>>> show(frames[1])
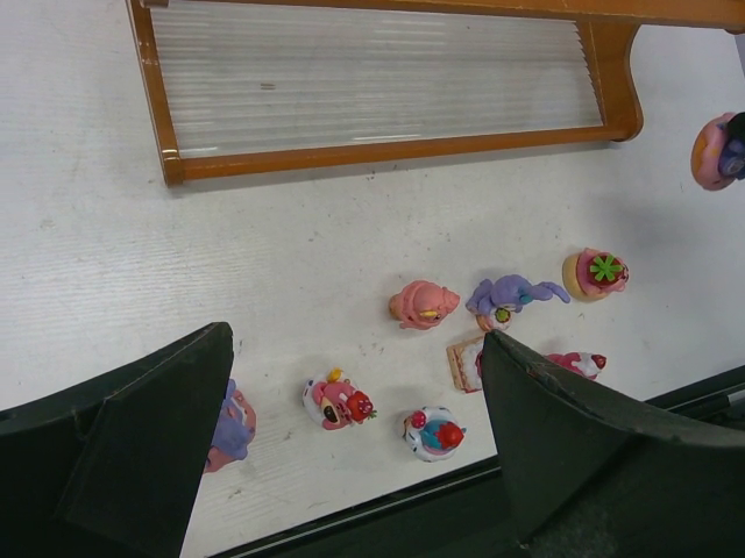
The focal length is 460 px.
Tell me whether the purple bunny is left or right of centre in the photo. Right.
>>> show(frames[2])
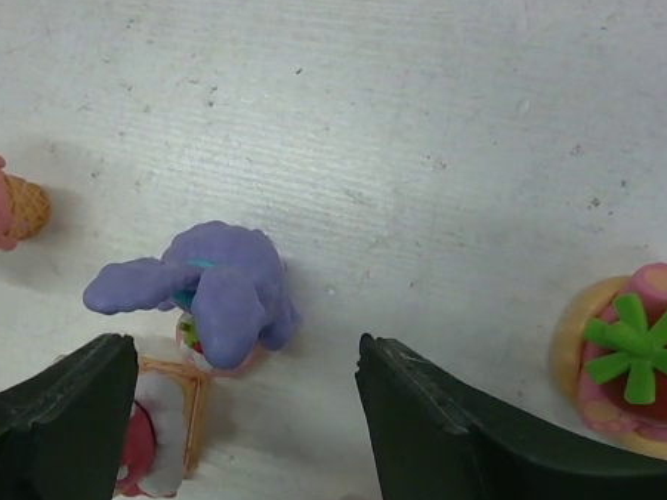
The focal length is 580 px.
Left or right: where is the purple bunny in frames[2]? Left.
